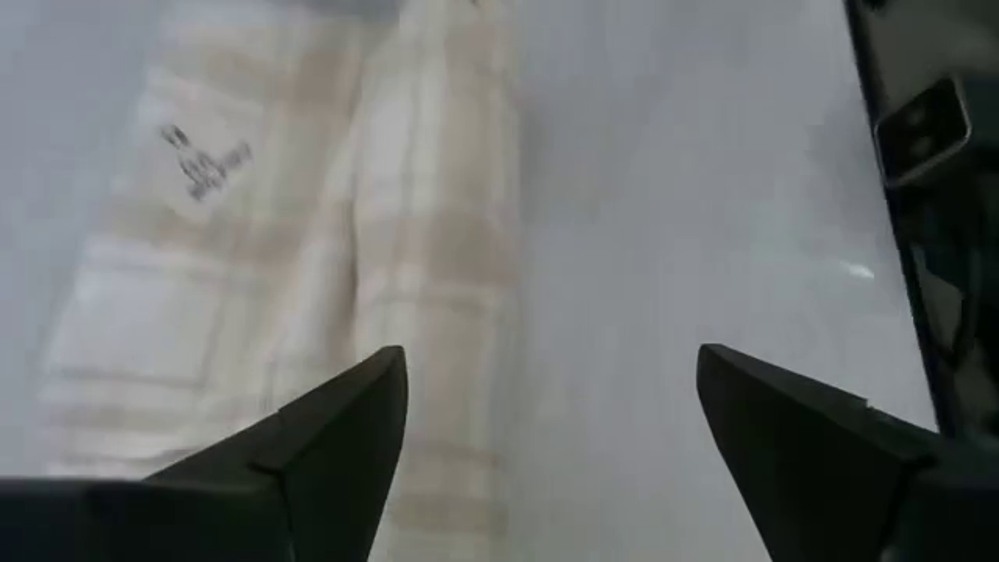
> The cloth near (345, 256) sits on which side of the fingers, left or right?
Left.
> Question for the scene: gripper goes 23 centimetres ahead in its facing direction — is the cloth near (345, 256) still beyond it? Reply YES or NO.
NO.
